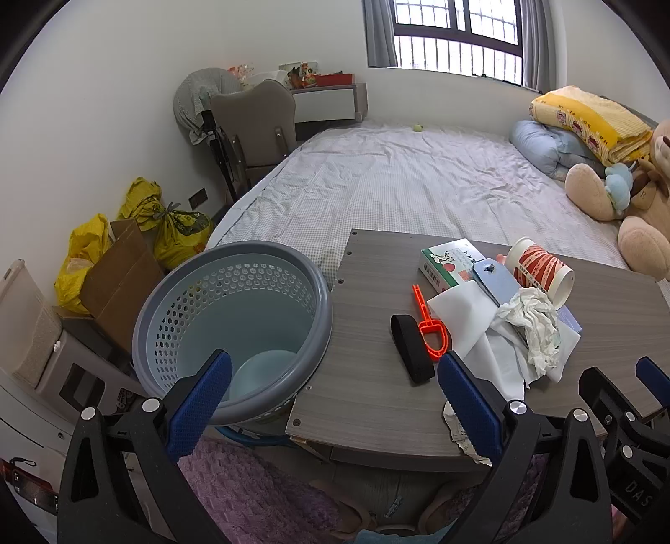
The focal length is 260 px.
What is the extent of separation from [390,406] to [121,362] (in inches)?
49.82

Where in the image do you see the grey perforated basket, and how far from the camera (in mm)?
(235, 325), 442 mm

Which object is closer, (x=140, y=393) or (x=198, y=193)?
(x=140, y=393)

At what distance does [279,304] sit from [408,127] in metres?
1.39

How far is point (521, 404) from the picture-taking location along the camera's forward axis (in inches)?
2.43

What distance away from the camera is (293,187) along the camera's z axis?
0.75 meters

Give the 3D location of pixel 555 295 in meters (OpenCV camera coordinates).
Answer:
(0.240, 0.017, 0.203)

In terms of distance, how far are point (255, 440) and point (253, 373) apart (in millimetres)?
140

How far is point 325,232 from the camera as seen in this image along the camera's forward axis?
0.57m

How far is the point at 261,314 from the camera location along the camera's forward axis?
0.45 m

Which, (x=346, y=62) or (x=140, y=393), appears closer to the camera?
(x=140, y=393)

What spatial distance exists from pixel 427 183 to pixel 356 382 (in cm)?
68.0

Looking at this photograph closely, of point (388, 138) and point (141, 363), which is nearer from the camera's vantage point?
point (141, 363)

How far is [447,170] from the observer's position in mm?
790

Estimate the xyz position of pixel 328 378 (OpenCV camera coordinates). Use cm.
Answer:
(-0.7, 9.7, 24.0)

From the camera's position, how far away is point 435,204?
2.050 feet

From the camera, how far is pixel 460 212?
590 mm

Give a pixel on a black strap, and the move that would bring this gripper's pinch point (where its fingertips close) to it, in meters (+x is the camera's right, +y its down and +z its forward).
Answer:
(412, 349), offset (0.073, 0.031, 0.097)

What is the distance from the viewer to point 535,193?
0.69 m
